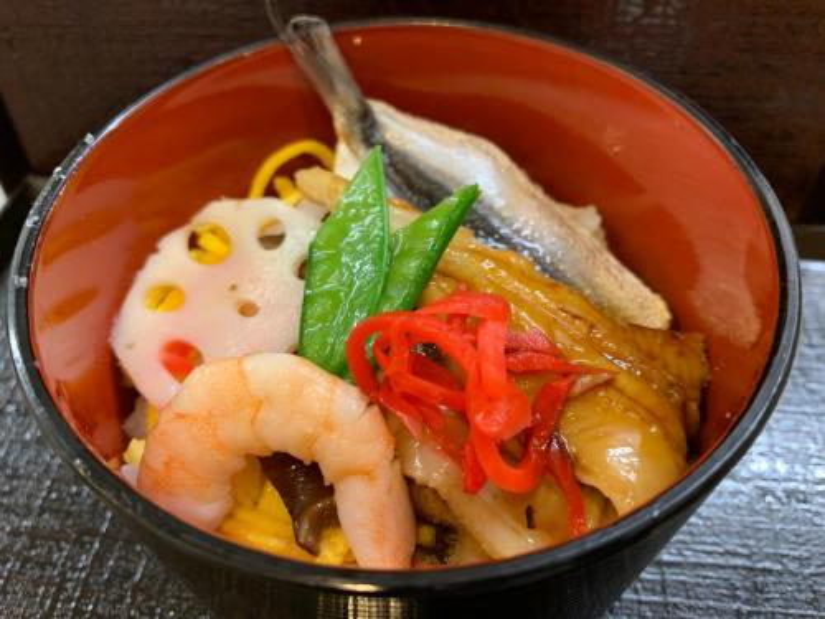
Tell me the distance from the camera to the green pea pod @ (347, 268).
About 22.3 cm
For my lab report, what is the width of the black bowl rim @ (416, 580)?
About 10.1 cm
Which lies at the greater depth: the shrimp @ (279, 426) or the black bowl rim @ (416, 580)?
The shrimp
